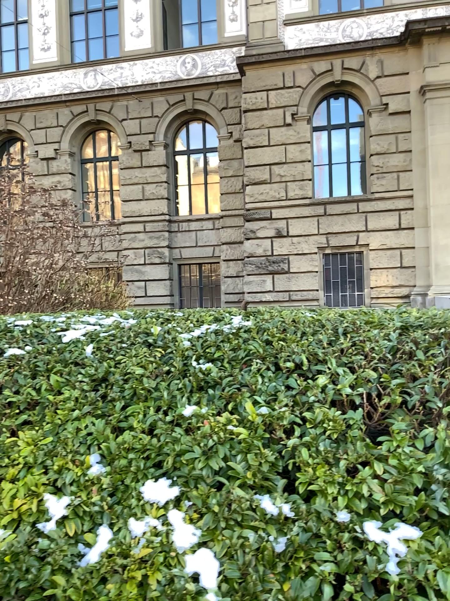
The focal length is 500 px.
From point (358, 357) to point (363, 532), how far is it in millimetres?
965

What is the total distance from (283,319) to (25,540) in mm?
1915

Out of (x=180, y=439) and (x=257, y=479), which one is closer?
(x=257, y=479)

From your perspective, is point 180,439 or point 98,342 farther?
point 98,342

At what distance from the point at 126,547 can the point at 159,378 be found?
0.90 metres

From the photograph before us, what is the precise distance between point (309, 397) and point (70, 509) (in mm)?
1082

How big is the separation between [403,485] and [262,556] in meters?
0.55

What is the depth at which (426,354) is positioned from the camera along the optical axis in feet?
7.96

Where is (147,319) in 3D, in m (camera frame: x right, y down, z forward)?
(-0.50, 0.17, 3.25)

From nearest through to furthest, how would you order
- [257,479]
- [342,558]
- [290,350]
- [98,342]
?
[342,558], [257,479], [290,350], [98,342]

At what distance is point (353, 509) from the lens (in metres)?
1.72

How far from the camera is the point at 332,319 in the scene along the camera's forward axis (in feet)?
10.1

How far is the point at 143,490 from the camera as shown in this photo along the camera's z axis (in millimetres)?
1883

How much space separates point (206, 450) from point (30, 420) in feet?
2.74

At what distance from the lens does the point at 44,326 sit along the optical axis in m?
3.14

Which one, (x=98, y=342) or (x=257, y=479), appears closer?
(x=257, y=479)

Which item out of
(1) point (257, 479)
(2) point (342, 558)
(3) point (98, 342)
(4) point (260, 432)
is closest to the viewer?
(2) point (342, 558)

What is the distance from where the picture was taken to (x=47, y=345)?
2822mm

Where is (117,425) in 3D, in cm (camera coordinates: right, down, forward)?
(-47, 57, 217)

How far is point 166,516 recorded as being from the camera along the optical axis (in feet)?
5.88

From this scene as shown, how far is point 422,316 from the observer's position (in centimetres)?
288

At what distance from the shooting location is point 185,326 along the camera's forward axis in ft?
9.97

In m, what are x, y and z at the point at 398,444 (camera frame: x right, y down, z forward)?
(0.67, 0.57, 1.91)
